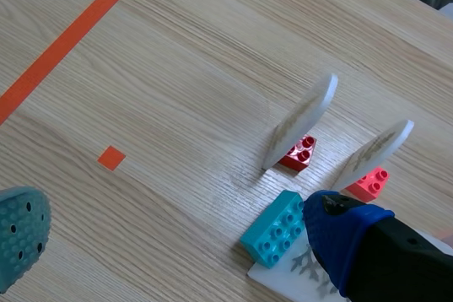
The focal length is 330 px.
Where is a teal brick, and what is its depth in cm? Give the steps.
Pixel: (272, 233)
Endpoints: (252, 257), (301, 200)
Apparent size = √((301 - 252)² + (257 - 200)²) = 75 px
Real size ≈ 6.6 cm
Distance from the camera = focal length × real size / apparent size = 330 × 6.6 / 75 = 29.0 cm
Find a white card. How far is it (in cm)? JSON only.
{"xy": [306, 114], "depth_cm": 25.8}
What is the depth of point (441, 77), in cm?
39.8
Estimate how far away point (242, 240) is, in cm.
28.8
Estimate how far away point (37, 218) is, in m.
0.10
